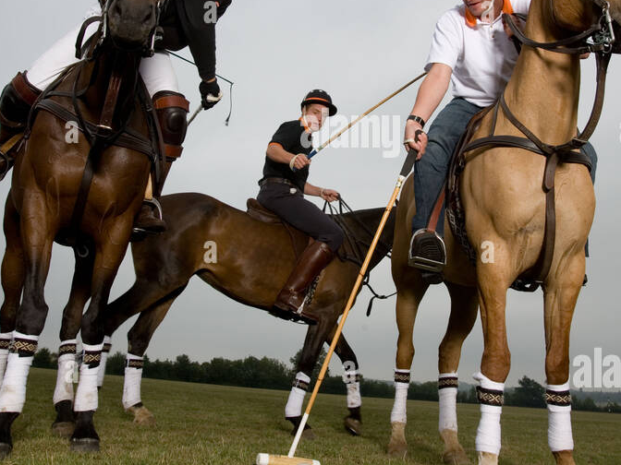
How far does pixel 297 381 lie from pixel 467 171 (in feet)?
15.4

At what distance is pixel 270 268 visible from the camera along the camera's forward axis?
10.00 meters

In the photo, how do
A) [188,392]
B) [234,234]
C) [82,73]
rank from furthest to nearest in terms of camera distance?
[188,392] > [234,234] > [82,73]

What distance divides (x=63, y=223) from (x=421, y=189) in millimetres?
2818

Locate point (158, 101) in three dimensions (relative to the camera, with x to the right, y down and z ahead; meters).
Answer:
(-1.33, -1.15, 6.18)

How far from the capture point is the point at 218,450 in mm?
5928

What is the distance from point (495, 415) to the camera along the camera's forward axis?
487 centimetres

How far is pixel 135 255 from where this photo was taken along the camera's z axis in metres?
9.42

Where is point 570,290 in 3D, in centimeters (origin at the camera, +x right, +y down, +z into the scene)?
(183, 40, 490)

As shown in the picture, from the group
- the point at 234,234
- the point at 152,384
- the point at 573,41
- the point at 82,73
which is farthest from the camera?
the point at 152,384

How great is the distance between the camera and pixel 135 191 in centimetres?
574

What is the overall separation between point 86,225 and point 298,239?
4773mm

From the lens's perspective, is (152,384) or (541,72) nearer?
(541,72)

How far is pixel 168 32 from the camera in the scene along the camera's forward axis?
19.8ft

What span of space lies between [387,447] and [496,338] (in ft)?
9.17

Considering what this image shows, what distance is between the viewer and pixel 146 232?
21.8ft

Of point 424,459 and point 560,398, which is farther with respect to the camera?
point 424,459

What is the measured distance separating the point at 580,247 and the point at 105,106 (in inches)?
145

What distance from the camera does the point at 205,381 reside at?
78.8ft

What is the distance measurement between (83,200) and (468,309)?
3.67m

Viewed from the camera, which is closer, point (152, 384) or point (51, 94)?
point (51, 94)

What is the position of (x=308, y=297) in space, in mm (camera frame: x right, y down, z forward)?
(-22, 889, 9903)

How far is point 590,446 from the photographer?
29.4 feet
